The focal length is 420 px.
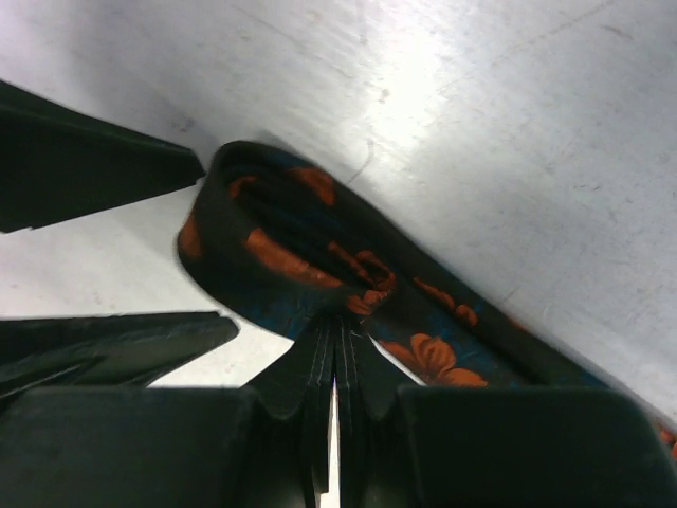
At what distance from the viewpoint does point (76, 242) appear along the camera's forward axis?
0.234 metres

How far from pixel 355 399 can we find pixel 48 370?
73 millimetres

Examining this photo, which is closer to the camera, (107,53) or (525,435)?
(525,435)

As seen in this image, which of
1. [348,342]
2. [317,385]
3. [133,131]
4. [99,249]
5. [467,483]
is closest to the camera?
[467,483]

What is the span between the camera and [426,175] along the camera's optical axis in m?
0.134

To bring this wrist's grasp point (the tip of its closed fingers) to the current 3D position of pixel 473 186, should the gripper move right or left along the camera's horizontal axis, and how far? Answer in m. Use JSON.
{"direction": "right", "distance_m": 0.046}

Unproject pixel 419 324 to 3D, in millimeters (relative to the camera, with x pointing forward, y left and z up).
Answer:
(151, -30, -26)

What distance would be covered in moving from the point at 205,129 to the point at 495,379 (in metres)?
0.142

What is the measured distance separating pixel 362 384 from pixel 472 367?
0.084 meters

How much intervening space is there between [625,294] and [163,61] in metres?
0.175

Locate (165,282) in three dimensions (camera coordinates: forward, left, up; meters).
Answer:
(0.220, 0.091, -0.016)

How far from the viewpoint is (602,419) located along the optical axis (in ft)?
0.099

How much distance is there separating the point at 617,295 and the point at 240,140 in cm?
13.8

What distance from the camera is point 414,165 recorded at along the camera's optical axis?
0.134 m

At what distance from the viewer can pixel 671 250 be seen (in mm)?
117

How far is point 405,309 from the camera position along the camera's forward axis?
5.96 inches

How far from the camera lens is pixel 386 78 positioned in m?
0.123

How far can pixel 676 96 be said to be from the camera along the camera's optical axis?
99 millimetres

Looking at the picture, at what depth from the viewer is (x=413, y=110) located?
12.5 centimetres

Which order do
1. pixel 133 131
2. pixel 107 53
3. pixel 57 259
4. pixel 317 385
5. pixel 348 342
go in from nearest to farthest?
pixel 317 385 < pixel 348 342 < pixel 133 131 < pixel 107 53 < pixel 57 259

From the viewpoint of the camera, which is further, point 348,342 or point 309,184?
point 309,184

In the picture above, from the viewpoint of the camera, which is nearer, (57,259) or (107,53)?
(107,53)

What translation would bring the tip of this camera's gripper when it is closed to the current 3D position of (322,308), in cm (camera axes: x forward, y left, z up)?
(-0.8, 0.2, 0.0)

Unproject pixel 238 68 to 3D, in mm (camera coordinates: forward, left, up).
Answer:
(139, 33, 62)

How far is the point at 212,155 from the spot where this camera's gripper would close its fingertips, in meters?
0.075

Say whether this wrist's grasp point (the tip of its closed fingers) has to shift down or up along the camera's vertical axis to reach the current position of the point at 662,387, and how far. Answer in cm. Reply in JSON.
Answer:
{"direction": "down", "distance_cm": 2.8}

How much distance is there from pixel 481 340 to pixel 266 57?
122mm
